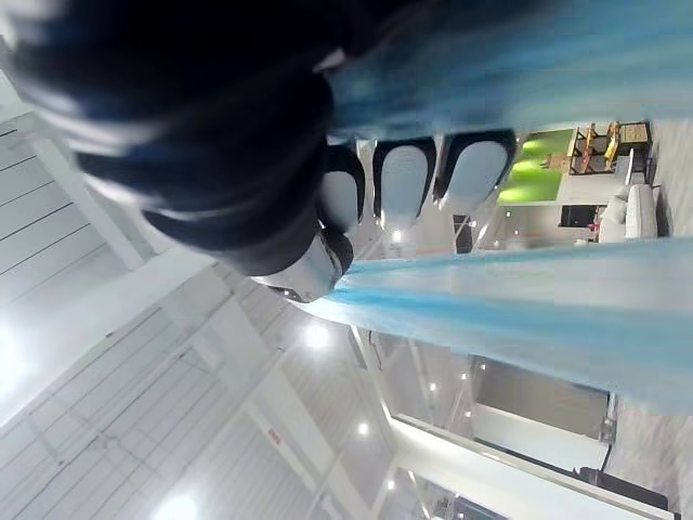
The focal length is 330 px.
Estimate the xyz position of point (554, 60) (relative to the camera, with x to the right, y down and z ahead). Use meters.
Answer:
(0.042, -0.040, 0.064)

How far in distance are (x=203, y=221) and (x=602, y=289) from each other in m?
0.129

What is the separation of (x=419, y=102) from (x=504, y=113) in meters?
0.022

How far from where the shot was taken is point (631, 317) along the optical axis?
0.072 m

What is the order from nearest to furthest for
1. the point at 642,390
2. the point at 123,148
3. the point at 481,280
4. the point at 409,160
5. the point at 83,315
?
the point at 123,148 < the point at 642,390 < the point at 409,160 < the point at 481,280 < the point at 83,315

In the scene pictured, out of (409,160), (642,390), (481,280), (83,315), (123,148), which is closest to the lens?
(123,148)

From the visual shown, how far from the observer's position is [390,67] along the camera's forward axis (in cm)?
6.4

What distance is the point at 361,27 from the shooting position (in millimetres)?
51

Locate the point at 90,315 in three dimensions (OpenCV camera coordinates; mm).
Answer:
(-1297, 246, 1715)

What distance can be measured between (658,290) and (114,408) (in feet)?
10.465

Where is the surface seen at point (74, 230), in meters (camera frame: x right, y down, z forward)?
(-1.869, -0.273, 2.321)

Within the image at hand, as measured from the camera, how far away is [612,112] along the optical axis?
0.282 feet

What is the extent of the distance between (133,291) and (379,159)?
2115 millimetres

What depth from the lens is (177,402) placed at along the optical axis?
2.775 metres

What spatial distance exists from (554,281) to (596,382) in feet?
0.177

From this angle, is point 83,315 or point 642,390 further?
point 83,315

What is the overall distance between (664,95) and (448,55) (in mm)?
62

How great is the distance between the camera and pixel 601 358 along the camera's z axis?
7.4 cm

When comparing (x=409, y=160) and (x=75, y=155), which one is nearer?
(x=75, y=155)

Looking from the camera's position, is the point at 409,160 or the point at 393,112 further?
the point at 409,160

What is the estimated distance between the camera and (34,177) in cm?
217.1

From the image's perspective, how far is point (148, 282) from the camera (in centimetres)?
191.8

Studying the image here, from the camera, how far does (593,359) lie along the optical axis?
75 millimetres
